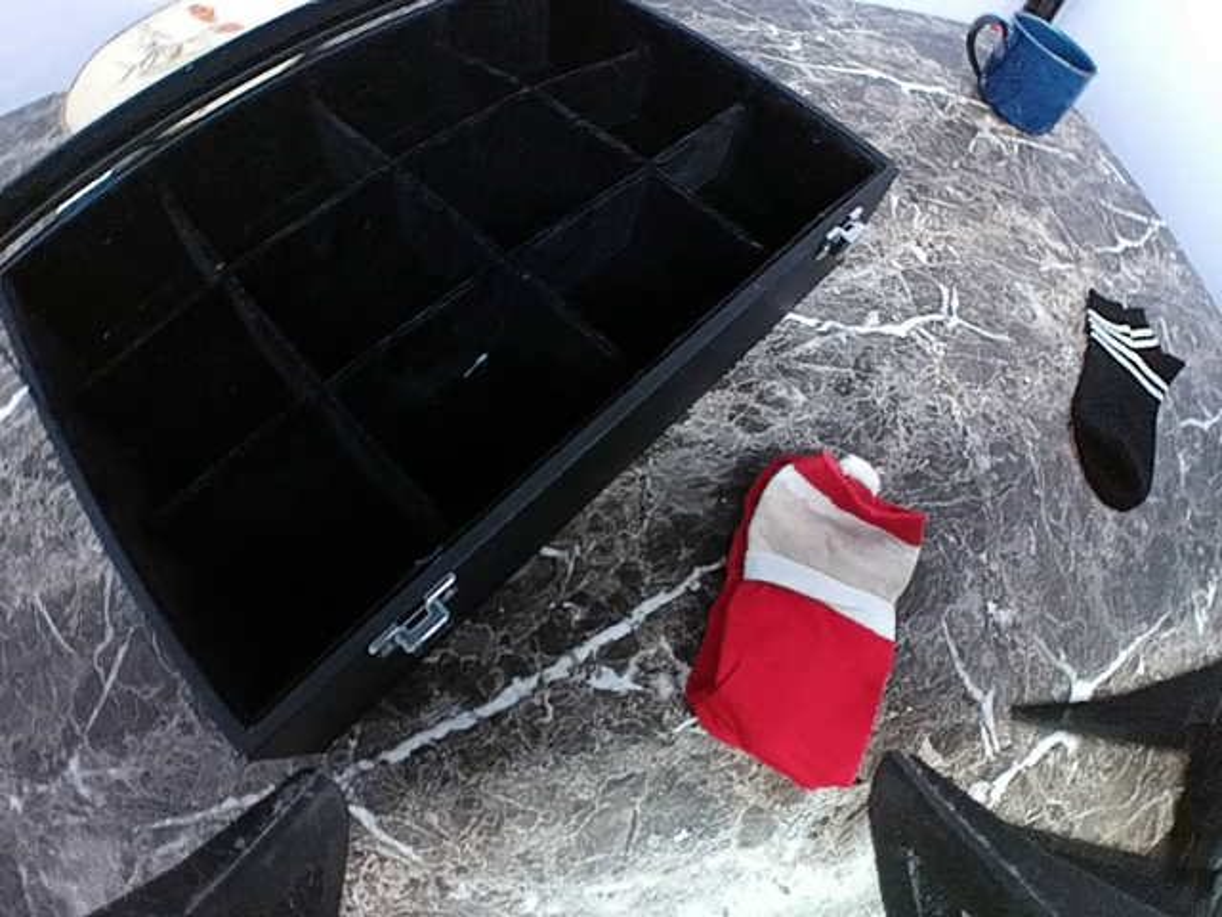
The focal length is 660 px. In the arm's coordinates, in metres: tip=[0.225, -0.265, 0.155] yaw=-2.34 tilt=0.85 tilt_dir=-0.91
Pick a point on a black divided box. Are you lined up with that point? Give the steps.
Black divided box: at (371, 363)
Where the gripper would land if lowered vertically: (545, 768)
Offset right in the picture ≈ -0.068 m
Offset up in the picture ≈ 0.135 m
Picture right, in the arm's axes = (cos(yaw), sin(yaw)) = (cos(-2.34), sin(-2.34)) = (-0.696, -0.718)
Picture up, in the arm's axes = (-sin(yaw), cos(yaw)) = (0.718, -0.696)
Move = offset right · picture right + offset up · picture up = -0.068 · (-0.696, -0.718) + 0.135 · (0.718, -0.696) = (0.144, -0.045) m
New position = tip + move = (0.225, -0.265) + (0.144, -0.045) = (0.369, -0.310) m
Distance to move = √(0.144² + (-0.045)²) = 0.151 m
Lined up (within 0.02 m)? 0.151 ≥ 0.02, so no
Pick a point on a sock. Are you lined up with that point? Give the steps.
Sock: at (795, 658)
Where the gripper would land if lowered vertically: (545, 768)
Offset right in the picture ≈ 0.090 m
Offset up in the picture ≈ 0.037 m
Picture right, in the arm's axes = (cos(yaw), sin(yaw)) = (cos(-2.34), sin(-2.34)) = (-0.696, -0.718)
Picture up, in the arm's axes = (-sin(yaw), cos(yaw)) = (0.718, -0.696)
Move = offset right · picture right + offset up · picture up = 0.090 · (-0.696, -0.718) + 0.037 · (0.718, -0.696) = (-0.036, -0.090) m
New position = tip + move = (0.225, -0.265) + (-0.036, -0.090) = (0.189, -0.355) m
Distance to move = √((-0.036)² + (-0.090)²) = 0.097 m
Lined up (within 0.02 m)? 0.097 ≥ 0.02, so no
